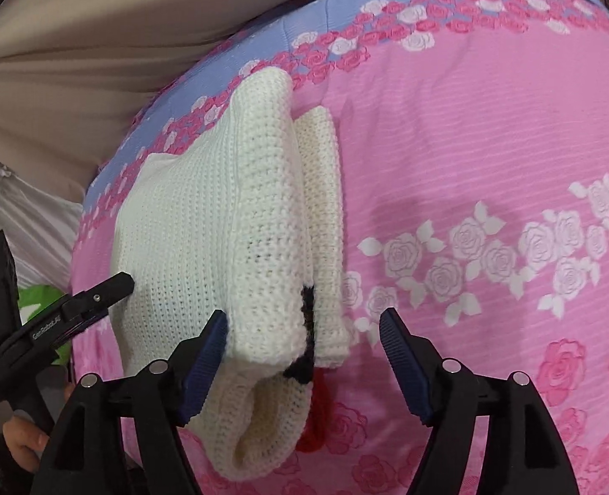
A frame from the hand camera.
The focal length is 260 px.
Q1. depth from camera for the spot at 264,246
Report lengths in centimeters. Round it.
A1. approximately 12 cm

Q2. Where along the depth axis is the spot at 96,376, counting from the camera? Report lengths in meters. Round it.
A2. approximately 0.06 m

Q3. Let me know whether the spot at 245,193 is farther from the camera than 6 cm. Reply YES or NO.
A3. YES

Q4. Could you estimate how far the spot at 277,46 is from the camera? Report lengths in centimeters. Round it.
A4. approximately 30 cm

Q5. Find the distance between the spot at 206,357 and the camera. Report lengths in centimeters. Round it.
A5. approximately 9 cm

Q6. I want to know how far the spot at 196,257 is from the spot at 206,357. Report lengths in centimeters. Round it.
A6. approximately 8 cm

